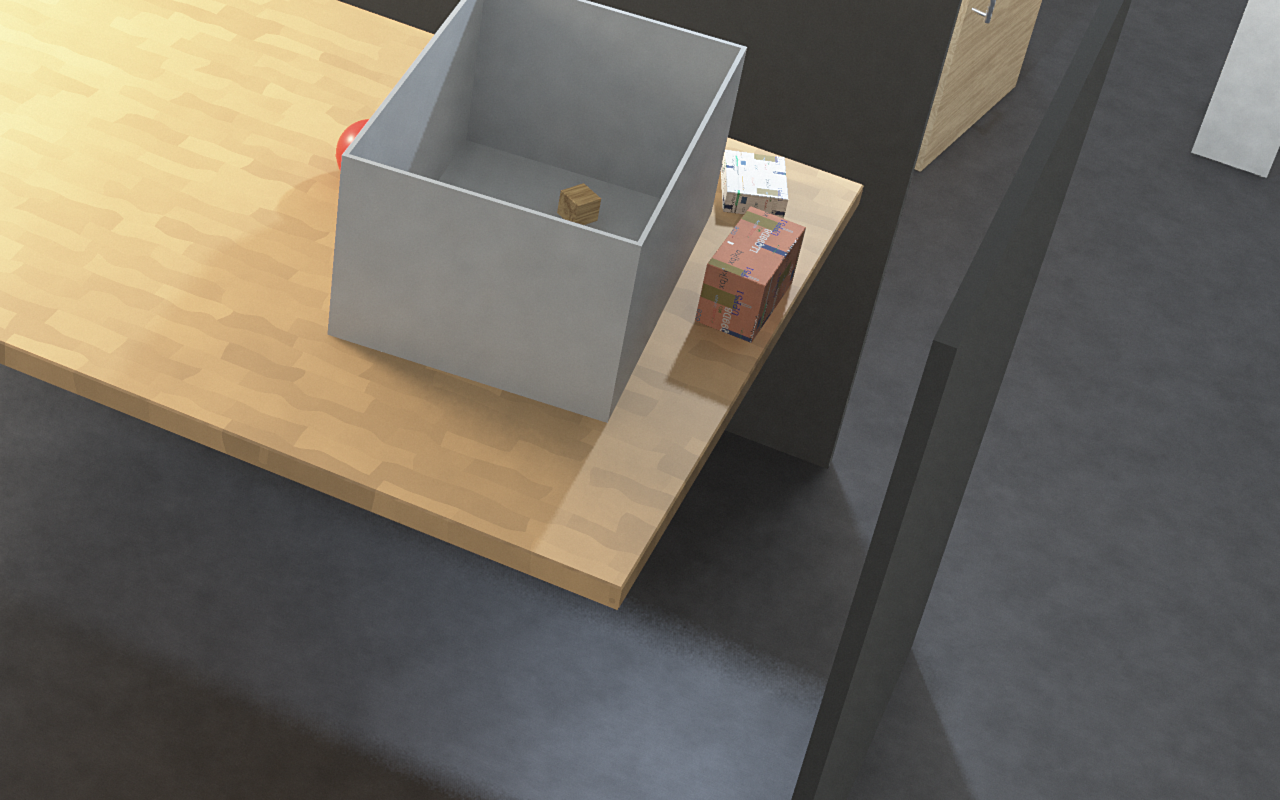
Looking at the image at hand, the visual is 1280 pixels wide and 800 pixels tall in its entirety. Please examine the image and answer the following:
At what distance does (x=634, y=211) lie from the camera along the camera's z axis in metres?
2.46

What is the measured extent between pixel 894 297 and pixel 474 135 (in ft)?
4.09

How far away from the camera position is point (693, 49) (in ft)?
7.74

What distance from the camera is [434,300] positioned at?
2.15m

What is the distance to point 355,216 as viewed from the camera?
6.950 feet

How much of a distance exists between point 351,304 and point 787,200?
557 mm

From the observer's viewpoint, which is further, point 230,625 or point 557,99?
point 230,625

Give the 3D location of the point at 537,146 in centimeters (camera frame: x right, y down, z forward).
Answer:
(-11.7, -28.8, 249.4)

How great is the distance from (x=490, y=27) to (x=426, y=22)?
0.66 metres

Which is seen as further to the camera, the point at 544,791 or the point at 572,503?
the point at 544,791

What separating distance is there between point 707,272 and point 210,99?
0.64m

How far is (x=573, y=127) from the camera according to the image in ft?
8.09

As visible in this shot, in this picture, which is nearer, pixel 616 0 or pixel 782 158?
pixel 782 158

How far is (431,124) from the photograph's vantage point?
7.693 feet

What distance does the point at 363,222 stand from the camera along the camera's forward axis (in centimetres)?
212.0

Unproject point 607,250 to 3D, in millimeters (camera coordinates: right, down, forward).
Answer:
(-30, -140, 2056)

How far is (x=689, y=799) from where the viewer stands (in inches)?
107.18

